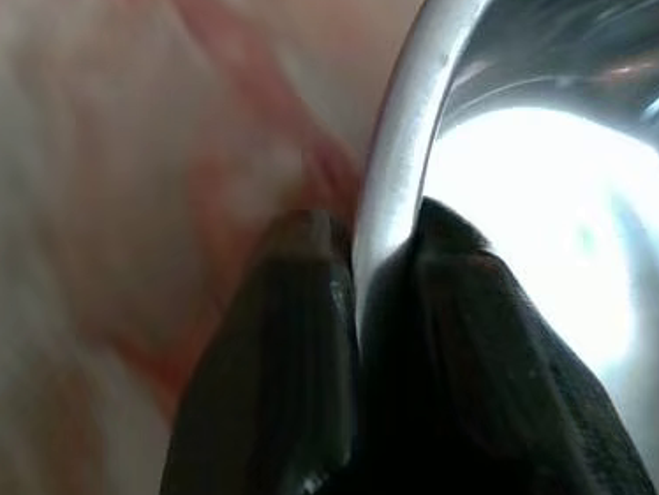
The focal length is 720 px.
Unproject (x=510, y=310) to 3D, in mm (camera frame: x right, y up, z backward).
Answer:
(17, -6, -69)

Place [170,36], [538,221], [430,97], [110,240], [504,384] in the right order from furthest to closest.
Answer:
[538,221] → [170,36] → [110,240] → [430,97] → [504,384]

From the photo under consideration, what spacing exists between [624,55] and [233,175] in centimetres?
9.1

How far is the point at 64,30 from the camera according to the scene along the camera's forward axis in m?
0.123

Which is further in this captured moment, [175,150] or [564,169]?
[564,169]

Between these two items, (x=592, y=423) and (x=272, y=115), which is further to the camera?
(x=272, y=115)

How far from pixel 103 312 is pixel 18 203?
0.071 ft

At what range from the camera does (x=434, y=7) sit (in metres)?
0.093

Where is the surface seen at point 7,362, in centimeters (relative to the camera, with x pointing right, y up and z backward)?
(-4.6, -1.6, -10.2)

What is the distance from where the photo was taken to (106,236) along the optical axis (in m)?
0.117

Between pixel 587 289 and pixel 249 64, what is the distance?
0.096 metres

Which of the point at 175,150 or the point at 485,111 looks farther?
the point at 485,111

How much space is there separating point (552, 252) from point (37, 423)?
11.6 cm

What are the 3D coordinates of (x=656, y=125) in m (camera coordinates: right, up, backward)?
(0.078, 0.029, -0.171)

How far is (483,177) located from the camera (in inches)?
6.22

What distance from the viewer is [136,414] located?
112mm

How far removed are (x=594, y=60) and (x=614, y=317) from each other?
0.063 meters

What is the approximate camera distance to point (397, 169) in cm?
8.3

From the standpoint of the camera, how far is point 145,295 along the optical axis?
0.118 metres

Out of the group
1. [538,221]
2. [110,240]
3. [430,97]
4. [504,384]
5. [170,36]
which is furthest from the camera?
[538,221]

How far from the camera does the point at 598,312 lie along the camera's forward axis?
177mm

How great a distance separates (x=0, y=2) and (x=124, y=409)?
0.233 feet

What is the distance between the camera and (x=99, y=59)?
0.413 feet
